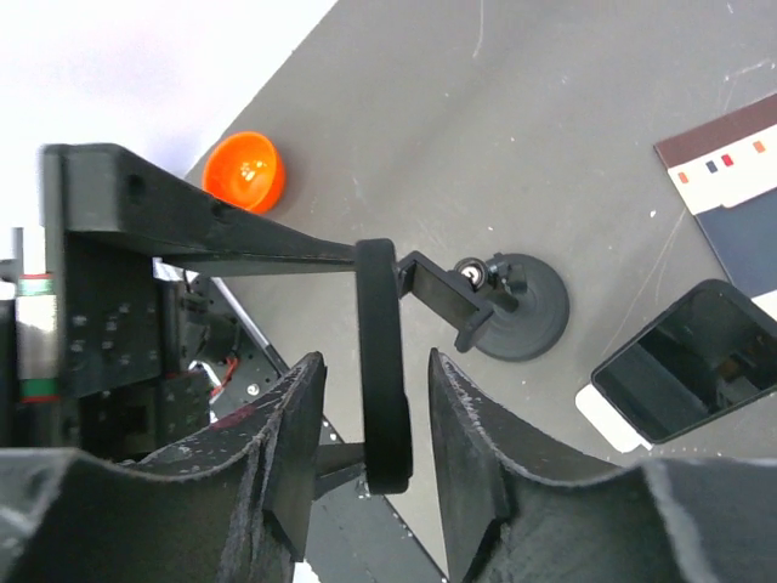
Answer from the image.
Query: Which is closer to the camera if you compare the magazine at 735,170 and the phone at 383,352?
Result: The phone
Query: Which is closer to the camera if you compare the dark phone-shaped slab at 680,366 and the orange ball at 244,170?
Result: The dark phone-shaped slab
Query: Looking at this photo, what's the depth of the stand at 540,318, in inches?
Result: 18.7 in
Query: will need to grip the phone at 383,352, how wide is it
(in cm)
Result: 1.1 cm
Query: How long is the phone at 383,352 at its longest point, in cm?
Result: 7.2 cm
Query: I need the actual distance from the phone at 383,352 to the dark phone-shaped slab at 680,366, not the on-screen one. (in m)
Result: 0.288 m
